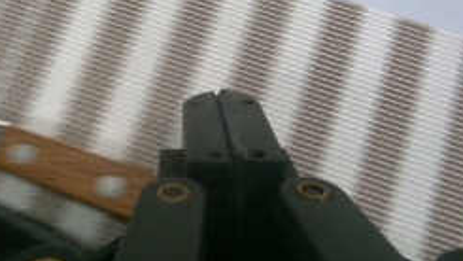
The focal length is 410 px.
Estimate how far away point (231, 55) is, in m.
0.13
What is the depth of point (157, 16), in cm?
13.5
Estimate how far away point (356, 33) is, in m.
0.13
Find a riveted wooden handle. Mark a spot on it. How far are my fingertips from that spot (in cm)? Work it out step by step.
Where the fingertips would meet: pixel (211, 125), depth ≈ 11.2 cm
Riveted wooden handle: pixel (101, 182), depth ≈ 11.3 cm
Ahead = object depth − fingertip depth = 11.3 − 11.2 = 0.1 cm
Right of the fingertips ≈ -3.0 cm
Down from the fingertips ≈ 1.6 cm
Straight-line distance = √(ahead² + right² + down²) = √(0.1² + (-3.0)² + 1.6²) = 3.4 cm
